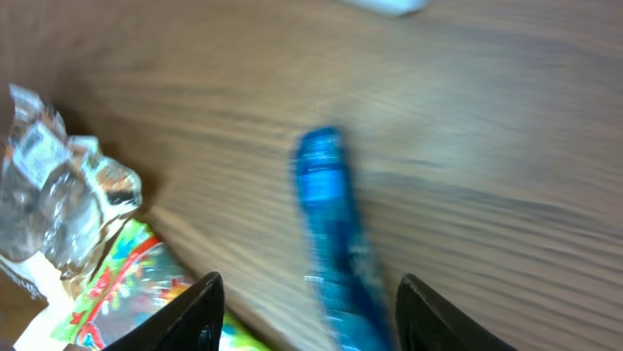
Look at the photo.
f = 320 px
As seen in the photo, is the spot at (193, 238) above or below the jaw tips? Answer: above
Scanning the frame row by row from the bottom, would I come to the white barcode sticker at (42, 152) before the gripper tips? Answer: no
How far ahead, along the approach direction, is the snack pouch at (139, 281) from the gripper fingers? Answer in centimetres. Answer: ~12.5 cm
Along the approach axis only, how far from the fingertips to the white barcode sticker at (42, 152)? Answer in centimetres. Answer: ~17.9 cm
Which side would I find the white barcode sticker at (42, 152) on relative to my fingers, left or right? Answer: left
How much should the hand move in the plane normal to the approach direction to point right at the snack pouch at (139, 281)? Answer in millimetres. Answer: 139 mm to the left, then 115 mm down
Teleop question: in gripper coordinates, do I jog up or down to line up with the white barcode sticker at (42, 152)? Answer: down
